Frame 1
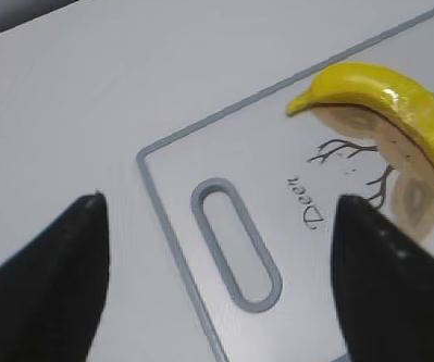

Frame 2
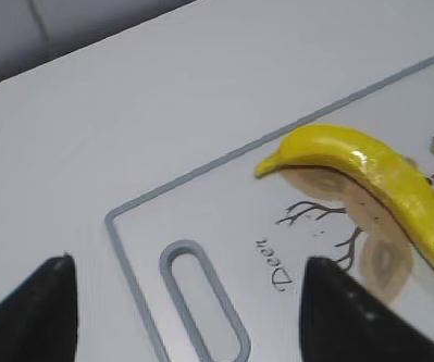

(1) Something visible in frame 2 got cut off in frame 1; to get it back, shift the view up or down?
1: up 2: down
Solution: 1
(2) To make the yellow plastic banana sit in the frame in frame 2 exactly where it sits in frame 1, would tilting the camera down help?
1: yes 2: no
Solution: 1
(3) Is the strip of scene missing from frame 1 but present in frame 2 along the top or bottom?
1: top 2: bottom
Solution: 1
